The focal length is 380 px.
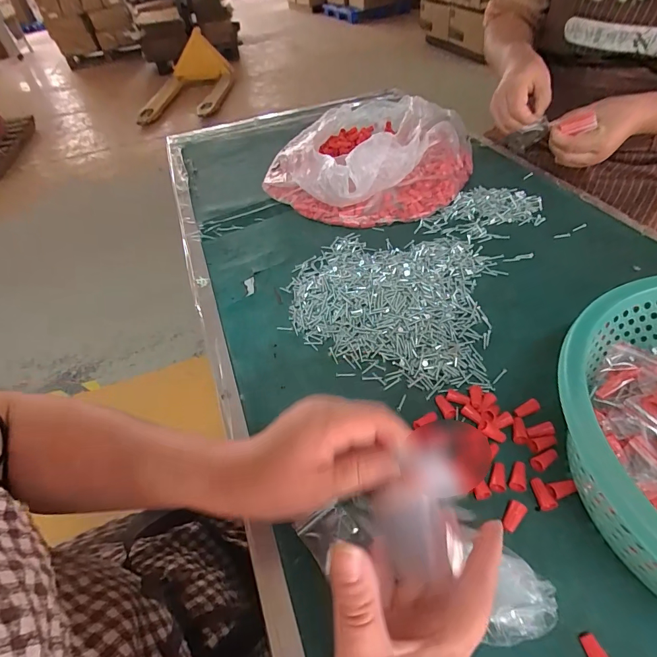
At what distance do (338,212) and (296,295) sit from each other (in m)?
0.181

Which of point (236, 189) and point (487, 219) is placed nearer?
point (487, 219)

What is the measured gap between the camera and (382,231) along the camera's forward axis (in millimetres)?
572

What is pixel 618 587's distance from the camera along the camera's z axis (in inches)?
10.29

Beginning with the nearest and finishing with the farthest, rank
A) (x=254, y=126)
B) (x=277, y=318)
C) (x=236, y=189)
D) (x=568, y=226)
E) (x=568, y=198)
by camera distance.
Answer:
(x=277, y=318)
(x=568, y=226)
(x=568, y=198)
(x=236, y=189)
(x=254, y=126)

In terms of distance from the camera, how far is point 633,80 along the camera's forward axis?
0.590 meters

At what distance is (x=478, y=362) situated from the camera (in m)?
0.393

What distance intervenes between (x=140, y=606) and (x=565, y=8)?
942 millimetres

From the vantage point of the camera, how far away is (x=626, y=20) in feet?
1.851

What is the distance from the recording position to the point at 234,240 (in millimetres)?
606

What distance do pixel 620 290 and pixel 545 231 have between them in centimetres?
27.5

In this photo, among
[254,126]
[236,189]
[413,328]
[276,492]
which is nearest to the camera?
[276,492]

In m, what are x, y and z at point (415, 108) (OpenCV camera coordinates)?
(0.166, -0.417, 0.721)

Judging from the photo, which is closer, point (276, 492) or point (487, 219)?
point (276, 492)

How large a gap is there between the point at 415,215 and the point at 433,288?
0.179 meters

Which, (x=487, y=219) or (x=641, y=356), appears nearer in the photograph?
(x=641, y=356)

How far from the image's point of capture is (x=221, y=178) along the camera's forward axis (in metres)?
0.758

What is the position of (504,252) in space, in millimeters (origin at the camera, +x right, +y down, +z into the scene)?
(237, -103, 513)

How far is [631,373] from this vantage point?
322 millimetres

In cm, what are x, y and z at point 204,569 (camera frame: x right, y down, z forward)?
(-11.6, 22.5, 35.4)

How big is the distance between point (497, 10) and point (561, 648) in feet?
3.078

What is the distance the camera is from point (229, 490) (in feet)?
0.795

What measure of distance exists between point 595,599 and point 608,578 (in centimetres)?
1.9
